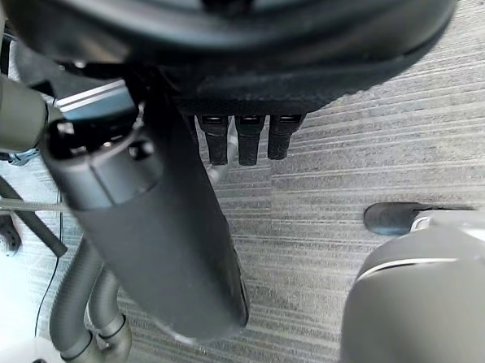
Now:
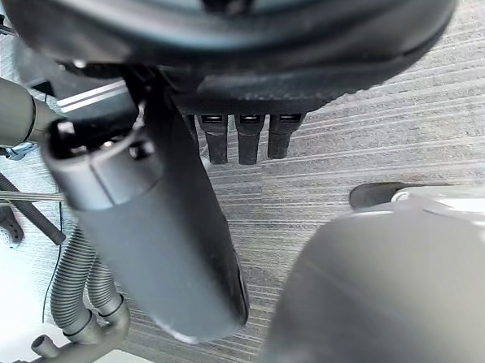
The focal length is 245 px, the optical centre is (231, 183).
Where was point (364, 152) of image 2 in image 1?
[379, 169]
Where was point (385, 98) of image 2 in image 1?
[400, 116]
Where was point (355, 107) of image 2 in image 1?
[369, 124]
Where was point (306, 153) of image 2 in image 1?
[318, 169]
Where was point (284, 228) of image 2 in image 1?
[294, 246]
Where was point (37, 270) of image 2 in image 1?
[33, 279]
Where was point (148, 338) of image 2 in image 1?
[146, 357]
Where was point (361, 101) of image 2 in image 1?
[376, 118]
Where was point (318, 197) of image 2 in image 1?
[330, 215]
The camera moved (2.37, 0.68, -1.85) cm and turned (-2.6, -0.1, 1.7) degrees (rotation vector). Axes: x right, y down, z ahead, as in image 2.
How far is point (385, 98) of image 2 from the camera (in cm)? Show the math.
In image 1: (400, 116)
Lens distortion: small
With the camera's turn undone = (400, 116) rotated by (2.6, 0.1, -1.7) degrees = (401, 99)
Shift in x = 401 - 385 = 16 px
Pixels from centre = 401 - 231 = 170 px
Depth = (focal length * move right - pixels from centre * move ahead) / shift = (245 * 2.37 - 170 * (-1.85)) / 16 = (580.65 - (-314.5)) / 16 = 895.15 / 16 = 55.9 cm
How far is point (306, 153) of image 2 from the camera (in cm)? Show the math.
In image 1: (318, 169)
Lens distortion: small
With the camera's turn undone = (318, 169) rotated by (2.6, 0.1, -1.7) degrees = (318, 155)
Shift in x = 318 - 306 = 12 px
Pixels from centre = 318 - 231 = 87 px
Depth = (focal length * move right - pixels from centre * move ahead) / shift = (245 * 2.37 - 87 * (-1.85)) / 12 = (580.65 - (-160.95)) / 12 = 741.6 / 12 = 61.8 cm
